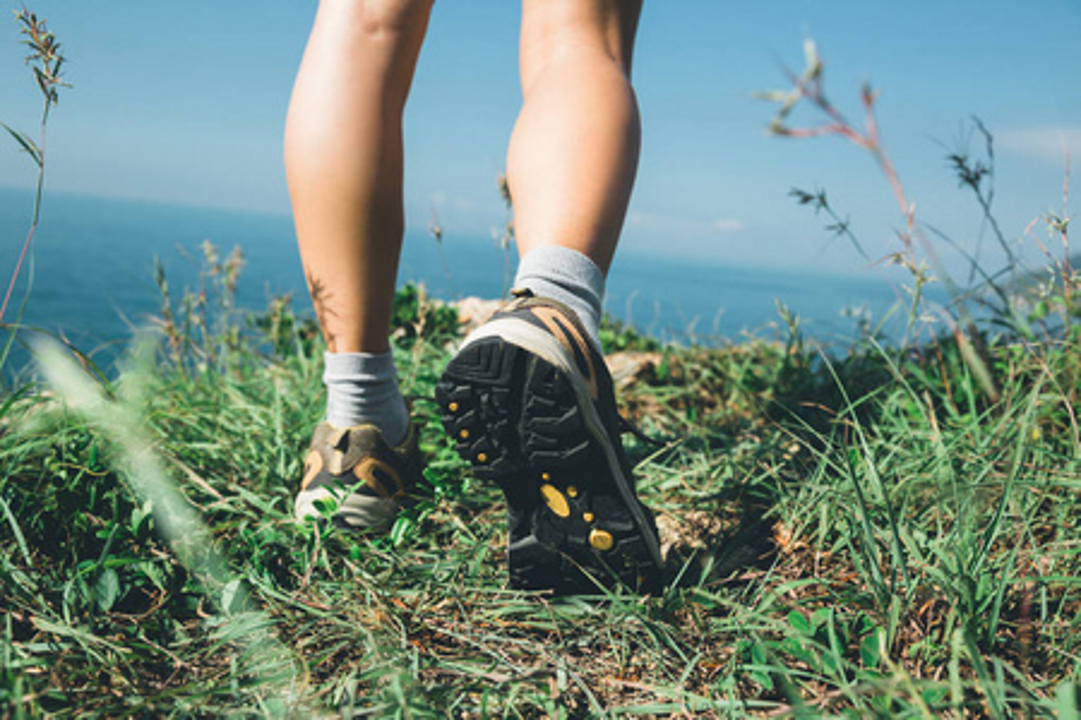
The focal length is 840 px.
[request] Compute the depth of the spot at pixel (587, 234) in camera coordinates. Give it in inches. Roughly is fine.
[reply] around 29 in
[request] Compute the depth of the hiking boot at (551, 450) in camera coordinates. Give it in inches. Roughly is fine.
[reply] around 27 in
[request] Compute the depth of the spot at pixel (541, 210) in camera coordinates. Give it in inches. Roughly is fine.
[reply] around 30 in
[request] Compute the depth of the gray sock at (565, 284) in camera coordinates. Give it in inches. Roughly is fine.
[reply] around 29 in
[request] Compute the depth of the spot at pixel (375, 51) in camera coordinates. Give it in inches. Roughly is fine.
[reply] around 31 in
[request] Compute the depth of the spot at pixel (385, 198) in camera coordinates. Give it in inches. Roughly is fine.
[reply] around 32 in
